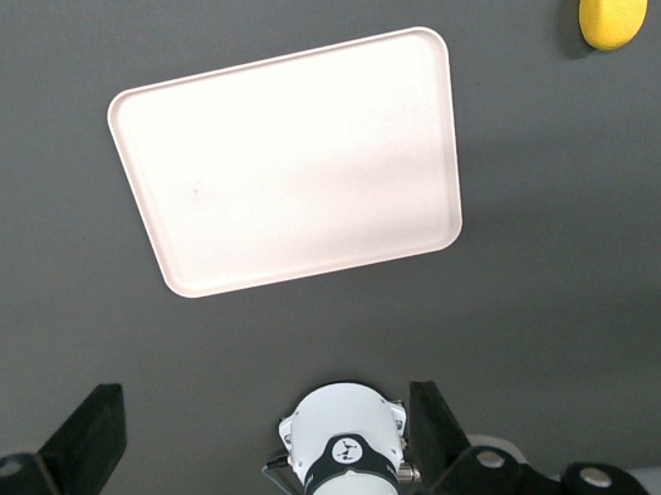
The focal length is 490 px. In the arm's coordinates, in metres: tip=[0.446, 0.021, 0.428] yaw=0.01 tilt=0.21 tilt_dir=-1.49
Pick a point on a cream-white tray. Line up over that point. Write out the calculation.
Cream-white tray: pixel (288, 165)
Going straight down, the gripper lands at: (278, 137)
Error right in the picture ≈ 0.010 m
Error up in the picture ≈ -0.033 m
Picture right, in the arm's axes = (cos(yaw), sin(yaw)) = (cos(0.01), sin(0.01)) = (1.000, 0.010)
Picture up, in the arm's axes = (-sin(yaw), cos(yaw)) = (-0.010, 1.000)
Move = error right · picture right + error up · picture up = 0.010 · (1.000, 0.010) + (-0.033) · (-0.010, 1.000) = (0.010, -0.033) m
Goal = tip + move = (0.446, 0.021) + (0.010, -0.033) = (0.456, -0.012) m
Length of the move = √(0.010² + (-0.033)²) = 0.034 m
Lined up to begin with (within 0.02 m)? 0.034 ≥ 0.02, so no
